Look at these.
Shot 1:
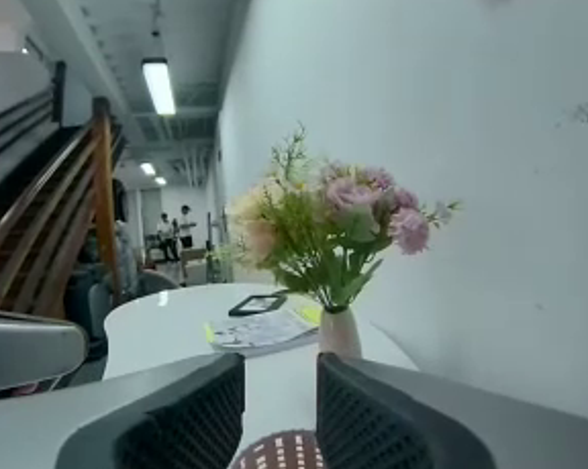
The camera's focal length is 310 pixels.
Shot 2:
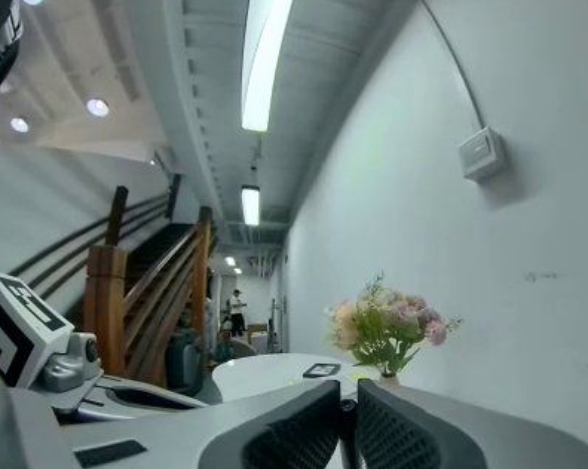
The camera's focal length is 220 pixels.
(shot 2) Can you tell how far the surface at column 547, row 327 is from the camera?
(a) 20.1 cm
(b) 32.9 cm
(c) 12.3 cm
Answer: a
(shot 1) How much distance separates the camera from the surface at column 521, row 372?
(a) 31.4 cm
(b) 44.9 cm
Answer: a
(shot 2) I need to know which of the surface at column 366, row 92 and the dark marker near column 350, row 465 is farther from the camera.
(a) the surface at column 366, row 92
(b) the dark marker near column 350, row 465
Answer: a
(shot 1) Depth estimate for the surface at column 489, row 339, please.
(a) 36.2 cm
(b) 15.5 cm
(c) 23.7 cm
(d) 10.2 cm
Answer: a
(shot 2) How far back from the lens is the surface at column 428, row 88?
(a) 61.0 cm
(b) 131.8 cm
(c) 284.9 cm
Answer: a
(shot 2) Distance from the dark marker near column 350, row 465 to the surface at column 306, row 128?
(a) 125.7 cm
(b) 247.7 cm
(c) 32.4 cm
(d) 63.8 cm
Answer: b
